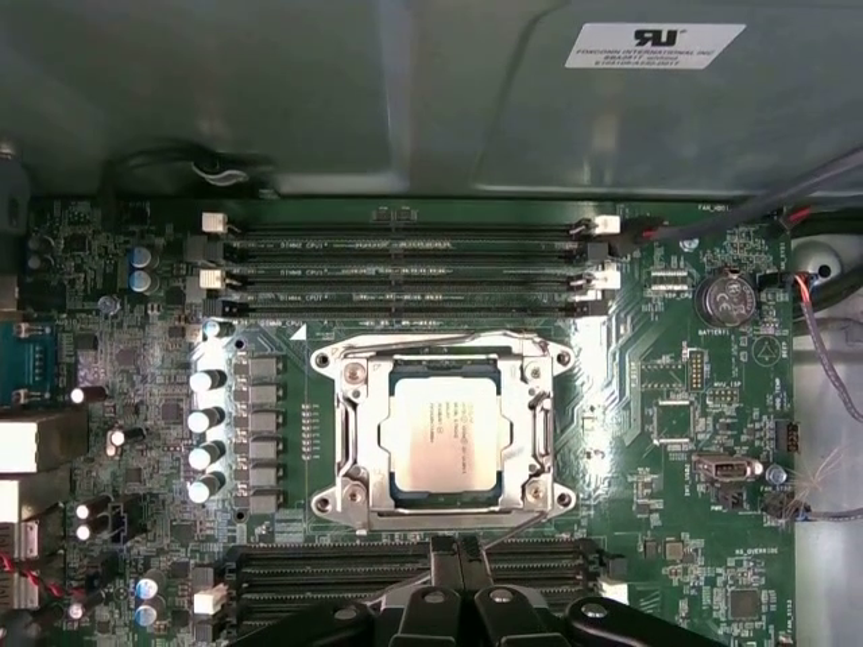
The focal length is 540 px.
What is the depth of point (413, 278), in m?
0.207
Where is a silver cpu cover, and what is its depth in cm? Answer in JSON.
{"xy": [445, 418], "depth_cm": 20.0}
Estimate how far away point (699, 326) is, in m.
0.214
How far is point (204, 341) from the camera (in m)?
0.205
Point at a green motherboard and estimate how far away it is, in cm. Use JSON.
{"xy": [672, 384], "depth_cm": 21.3}
